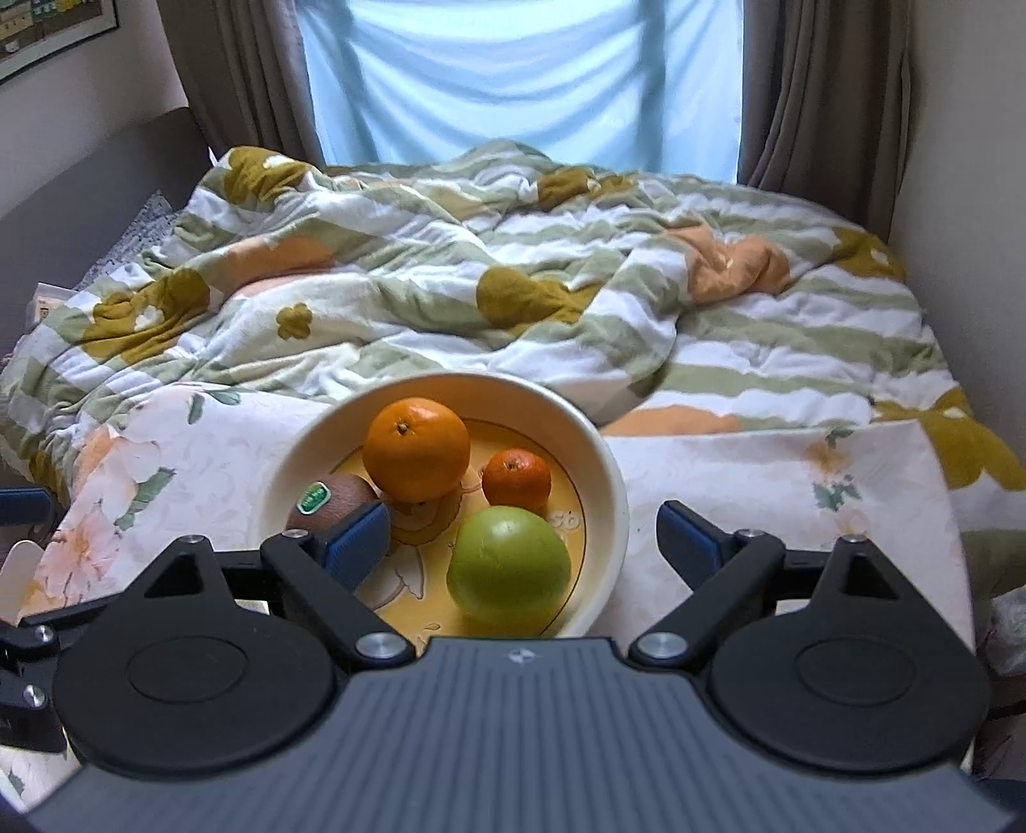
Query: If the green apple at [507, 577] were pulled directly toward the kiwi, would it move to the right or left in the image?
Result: Left
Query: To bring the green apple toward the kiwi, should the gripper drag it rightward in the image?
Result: No
